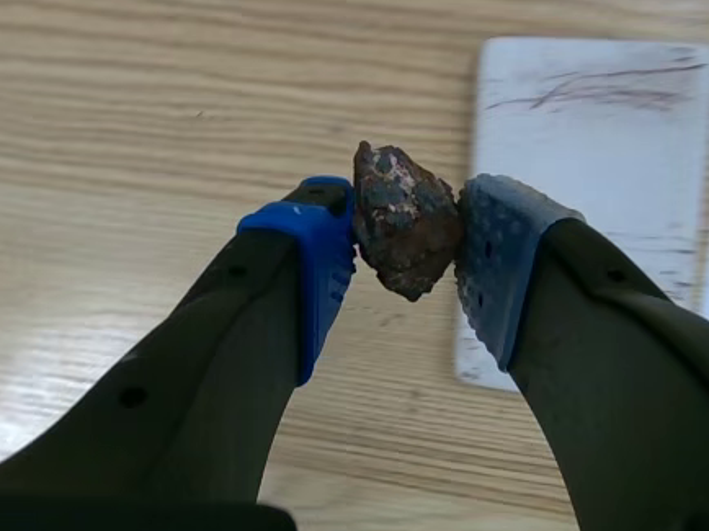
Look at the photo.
<question>How far should the jaws open to grab the mineral at pixel (404, 221)? Use a full sentence.</question>
<answer>The estimated width of the mineral at pixel (404, 221) is 2.2 cm.</answer>
<question>Please estimate how far the mineral at pixel (404, 221) lies from the table at pixel (71, 22). Use a full sentence.</question>
<answer>A straight line from the mineral at pixel (404, 221) to the table at pixel (71, 22) would be 15.3 cm long.</answer>
<question>Range to the table at pixel (71, 22)? Use a full sentence.</question>
<answer>By my estimate, the table at pixel (71, 22) is 21.5 cm from the camera.</answer>
<question>Guess how far the mineral at pixel (404, 221) is from the lens. Tell me briefly.</question>
<answer>The mineral at pixel (404, 221) sits 12.5 cm from the camera.</answer>
